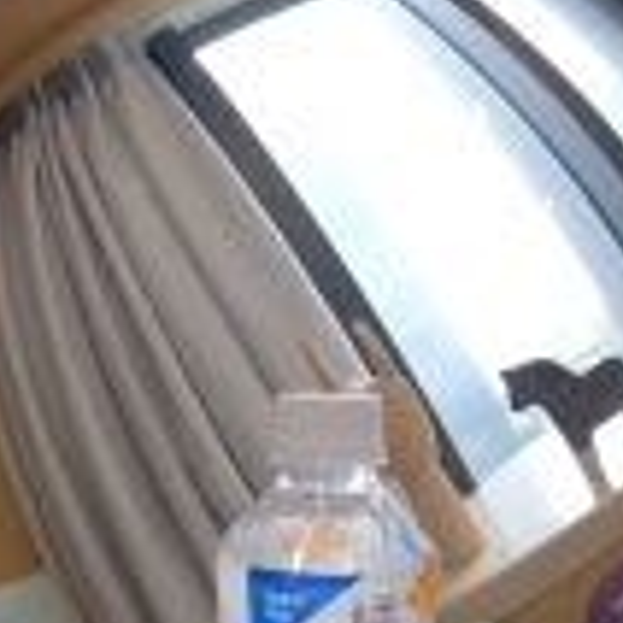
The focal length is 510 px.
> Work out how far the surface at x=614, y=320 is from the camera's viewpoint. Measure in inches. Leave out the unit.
42.1
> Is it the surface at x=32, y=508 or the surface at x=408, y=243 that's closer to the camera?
surface at x=32, y=508
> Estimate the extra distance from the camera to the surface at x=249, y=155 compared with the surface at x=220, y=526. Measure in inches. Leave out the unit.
16.9
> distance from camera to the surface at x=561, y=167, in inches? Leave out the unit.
46.8
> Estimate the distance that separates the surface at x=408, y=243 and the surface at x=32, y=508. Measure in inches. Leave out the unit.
36.7
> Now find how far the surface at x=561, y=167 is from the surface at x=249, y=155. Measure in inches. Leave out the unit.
30.4
